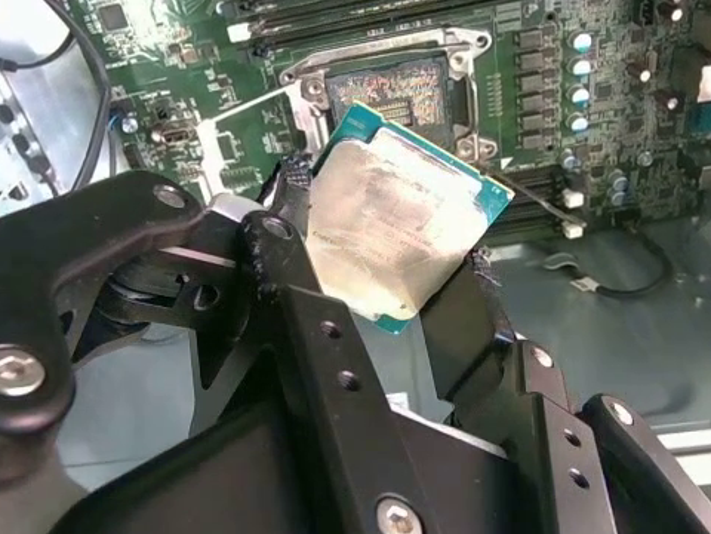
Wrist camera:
Of the two, the spot at pixel column 91, row 442 and the spot at pixel column 412, row 313, the one nearest the camera is the spot at pixel column 412, row 313.
Along the camera's viewing axis, the cpu at column 390, row 232 is 14 cm out.
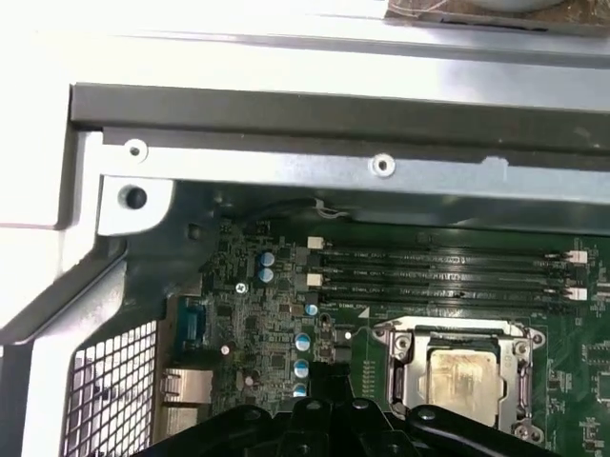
Of the two, the spot at pixel column 224, row 354 and the spot at pixel column 434, row 414, the one nearest the camera is the spot at pixel column 434, row 414.
Along the camera's viewing axis, the green motherboard at column 272, row 333 is 22 cm out.
